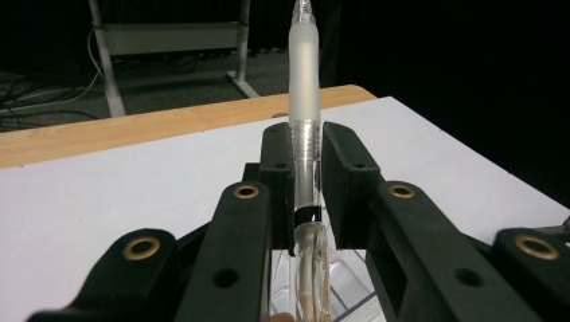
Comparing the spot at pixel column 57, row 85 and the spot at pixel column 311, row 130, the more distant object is the spot at pixel column 57, row 85.
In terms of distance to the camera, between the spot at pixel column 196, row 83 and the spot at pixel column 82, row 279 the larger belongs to the spot at pixel column 196, row 83.
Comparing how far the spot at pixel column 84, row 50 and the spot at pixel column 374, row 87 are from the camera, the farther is the spot at pixel column 84, row 50.
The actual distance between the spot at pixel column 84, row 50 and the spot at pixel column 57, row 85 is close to 0.3 meters.
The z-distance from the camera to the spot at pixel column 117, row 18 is 1.4 meters.
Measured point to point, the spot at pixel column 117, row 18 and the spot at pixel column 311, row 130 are 1.7 meters apart.
